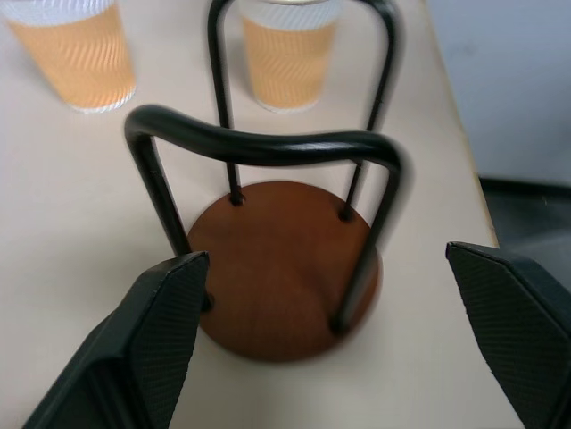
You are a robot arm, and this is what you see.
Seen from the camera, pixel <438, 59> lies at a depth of 306 millimetres.
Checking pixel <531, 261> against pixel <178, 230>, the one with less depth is pixel <531, 261>.
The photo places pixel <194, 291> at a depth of 93 millimetres.
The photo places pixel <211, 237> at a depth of 197 millimetres.
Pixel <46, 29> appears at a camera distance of 202 millimetres.
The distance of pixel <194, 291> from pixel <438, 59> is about 309 millimetres.
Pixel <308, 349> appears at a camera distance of 166 millimetres.
